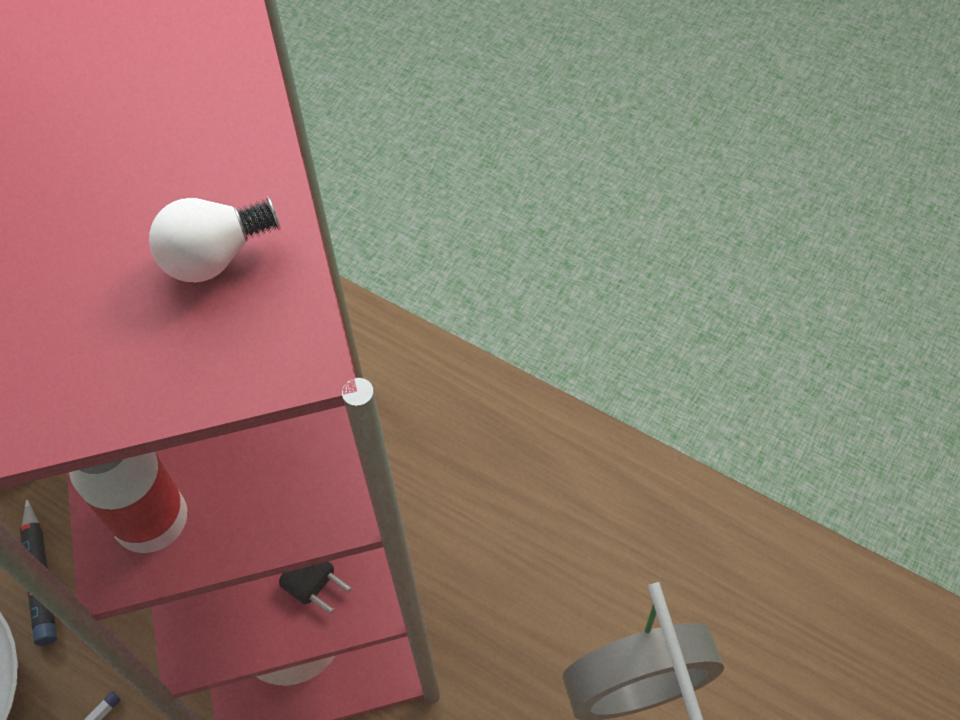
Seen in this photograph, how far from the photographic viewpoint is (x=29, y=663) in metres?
0.94

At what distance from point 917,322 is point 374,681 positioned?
1334mm

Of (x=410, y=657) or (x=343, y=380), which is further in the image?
(x=410, y=657)

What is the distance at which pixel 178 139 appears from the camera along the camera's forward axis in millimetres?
560

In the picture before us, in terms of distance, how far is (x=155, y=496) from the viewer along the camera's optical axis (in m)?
0.59

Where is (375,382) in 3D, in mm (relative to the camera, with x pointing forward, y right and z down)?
(1077, -101, 22)

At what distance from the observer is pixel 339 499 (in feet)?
2.10

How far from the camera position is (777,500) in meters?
1.75

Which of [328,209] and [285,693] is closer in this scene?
[285,693]

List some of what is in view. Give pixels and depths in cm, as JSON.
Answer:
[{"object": "bottle", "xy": [134, 501], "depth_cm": 57.4}]

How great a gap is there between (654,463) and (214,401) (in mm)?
614

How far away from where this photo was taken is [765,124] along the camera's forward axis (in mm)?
2146

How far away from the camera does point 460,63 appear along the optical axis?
7.382ft

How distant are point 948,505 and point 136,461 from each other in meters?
1.49

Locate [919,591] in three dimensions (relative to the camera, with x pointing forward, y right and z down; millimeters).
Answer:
(956, 376, 198)

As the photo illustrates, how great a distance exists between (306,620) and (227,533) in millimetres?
169

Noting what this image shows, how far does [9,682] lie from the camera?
909 mm
